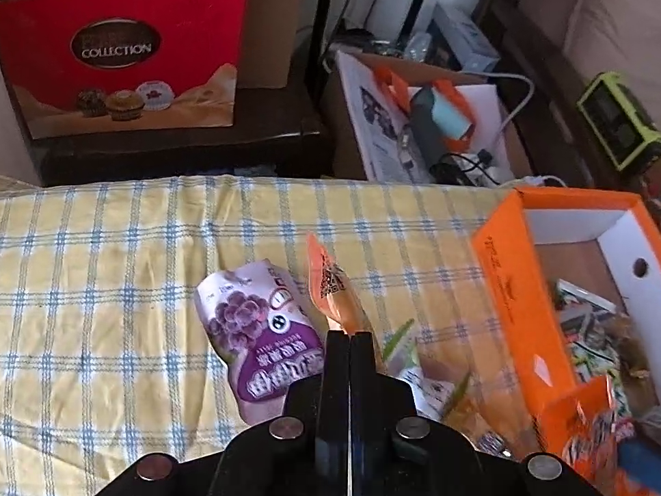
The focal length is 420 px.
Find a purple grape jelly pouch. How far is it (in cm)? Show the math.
Location: (256, 325)
Edge pixels: (218, 356), (307, 318)
Span in the image = √((307 - 218)² + (356 - 318)²) = 97 px
Actual span ≈ 5.9 cm
Depth = focal length × actual span / span in the image = 420 × 5.9 / 97 = 25.5 cm
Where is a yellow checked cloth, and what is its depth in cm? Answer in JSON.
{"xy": [74, 362], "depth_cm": 21.8}
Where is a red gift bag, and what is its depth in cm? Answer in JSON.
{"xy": [112, 50], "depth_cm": 42.4}
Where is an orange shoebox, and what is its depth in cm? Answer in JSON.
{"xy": [598, 241], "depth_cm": 39.5}
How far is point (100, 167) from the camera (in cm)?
53.2
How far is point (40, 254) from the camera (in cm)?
24.8
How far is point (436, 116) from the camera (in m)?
0.676
